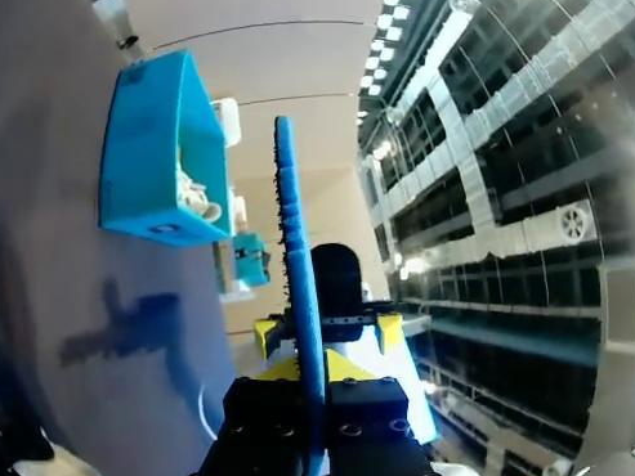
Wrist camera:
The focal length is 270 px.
Input: 7 m — is the point at (x=524, y=308) closer than that to the camera? Yes or no?
Output: Yes.
Input: Which of the point at (x=246, y=84) or the point at (x=500, y=93) is the shorter distance from the camera?
Output: The point at (x=246, y=84) is closest.
Input: Work out how far the point at (x=535, y=203) is from the camera's viewpoint. Give it in metres. Roughly is fine.
Output: Close to 3.4 m.
Input: From this vantage point, how far off is the point at (x=433, y=91) in metres? Roughly is fine.
Output: Estimated at 4.8 m.
Input: Can you tell how far the point at (x=160, y=40) is from the camera in metres? Roughly is fine.
Output: Depth: 1.3 m.
Input: Along the viewing direction, how far away is the point at (x=477, y=444) in metres? Roughly is fine.
Output: Roughly 4.4 m from the viewpoint.
